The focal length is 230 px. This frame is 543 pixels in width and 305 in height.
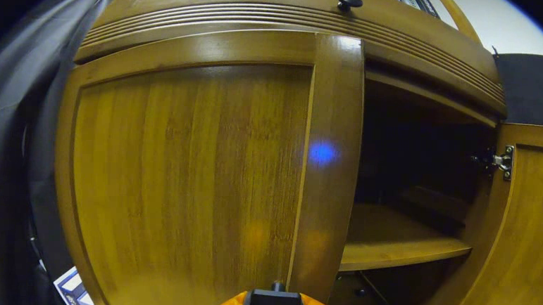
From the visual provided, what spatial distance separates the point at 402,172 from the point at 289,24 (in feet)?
1.523

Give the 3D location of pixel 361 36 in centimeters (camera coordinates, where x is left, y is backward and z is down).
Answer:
(-8.0, -17.2, -12.7)

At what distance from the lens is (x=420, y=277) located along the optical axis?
300 millimetres

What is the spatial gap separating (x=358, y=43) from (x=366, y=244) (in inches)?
10.50

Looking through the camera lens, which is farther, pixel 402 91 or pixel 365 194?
pixel 365 194

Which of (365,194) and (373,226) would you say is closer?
(373,226)

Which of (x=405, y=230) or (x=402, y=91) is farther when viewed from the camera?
(x=405, y=230)

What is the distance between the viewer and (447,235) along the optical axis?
0.899ft

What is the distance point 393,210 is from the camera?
438 mm

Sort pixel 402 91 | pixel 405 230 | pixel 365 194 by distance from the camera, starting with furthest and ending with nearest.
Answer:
pixel 365 194
pixel 405 230
pixel 402 91

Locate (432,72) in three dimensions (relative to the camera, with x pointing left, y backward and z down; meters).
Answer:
(-0.159, -0.174, -0.104)

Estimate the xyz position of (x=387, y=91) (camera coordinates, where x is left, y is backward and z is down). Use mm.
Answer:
(-122, -212, -81)

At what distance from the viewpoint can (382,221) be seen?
0.359 meters

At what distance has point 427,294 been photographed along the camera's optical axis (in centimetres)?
25.7

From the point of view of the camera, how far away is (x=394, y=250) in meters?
0.232

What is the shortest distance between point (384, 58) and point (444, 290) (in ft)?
1.333

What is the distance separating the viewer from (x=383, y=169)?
20.06 inches

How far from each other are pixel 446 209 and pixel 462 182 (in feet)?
0.226

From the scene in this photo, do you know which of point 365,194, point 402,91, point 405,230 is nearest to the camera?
point 402,91

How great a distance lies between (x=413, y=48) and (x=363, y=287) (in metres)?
0.589

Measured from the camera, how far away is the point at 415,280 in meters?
0.308

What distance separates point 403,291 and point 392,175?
1.035ft

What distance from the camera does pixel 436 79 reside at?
176mm
